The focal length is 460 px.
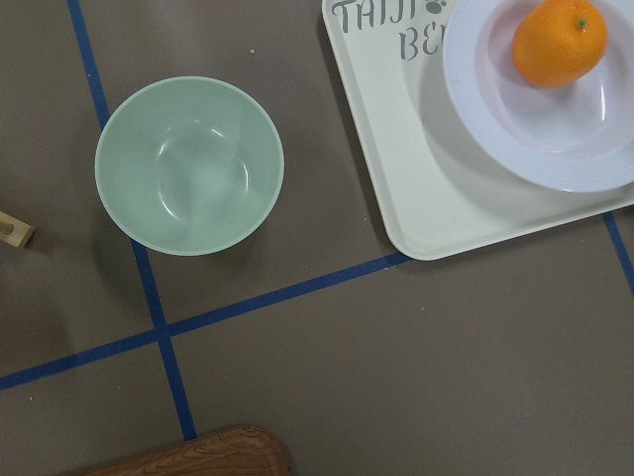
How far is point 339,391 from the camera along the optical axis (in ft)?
1.228

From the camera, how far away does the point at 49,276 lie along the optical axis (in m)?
0.369

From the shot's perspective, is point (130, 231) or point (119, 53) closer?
point (130, 231)

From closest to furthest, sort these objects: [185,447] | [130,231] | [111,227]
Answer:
1. [130,231]
2. [185,447]
3. [111,227]

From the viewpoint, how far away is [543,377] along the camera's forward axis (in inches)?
15.24

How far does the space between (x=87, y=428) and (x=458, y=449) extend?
0.294 meters

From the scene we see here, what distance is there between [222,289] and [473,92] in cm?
28.3

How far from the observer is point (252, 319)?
1.236 ft

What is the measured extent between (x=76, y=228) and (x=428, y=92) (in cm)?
32.4

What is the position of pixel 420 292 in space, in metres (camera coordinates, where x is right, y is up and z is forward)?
(0.088, -0.044, 0.391)

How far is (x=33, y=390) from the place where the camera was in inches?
14.02

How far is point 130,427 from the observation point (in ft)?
1.173

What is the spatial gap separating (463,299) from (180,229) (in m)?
0.242

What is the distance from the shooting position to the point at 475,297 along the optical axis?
0.393 meters

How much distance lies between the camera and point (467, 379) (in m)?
0.383

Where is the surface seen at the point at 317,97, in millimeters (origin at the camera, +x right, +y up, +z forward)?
(0, 126, 407)

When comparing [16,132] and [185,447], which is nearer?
[185,447]

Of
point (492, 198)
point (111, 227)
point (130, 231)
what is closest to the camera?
point (130, 231)

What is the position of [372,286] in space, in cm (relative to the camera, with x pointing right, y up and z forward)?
(4.7, -3.9, 38.8)

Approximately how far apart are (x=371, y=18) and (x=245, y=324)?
11.69 inches

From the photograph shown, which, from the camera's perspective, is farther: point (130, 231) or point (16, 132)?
point (16, 132)

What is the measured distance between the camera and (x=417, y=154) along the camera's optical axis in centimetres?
40.6

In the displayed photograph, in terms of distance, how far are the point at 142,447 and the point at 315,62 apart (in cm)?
35.0
